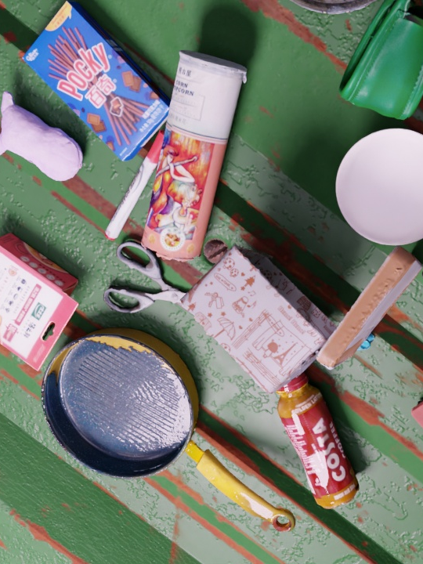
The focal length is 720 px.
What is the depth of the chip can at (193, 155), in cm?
77.6
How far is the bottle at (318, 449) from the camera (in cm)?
86.0
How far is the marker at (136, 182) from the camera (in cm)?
82.4
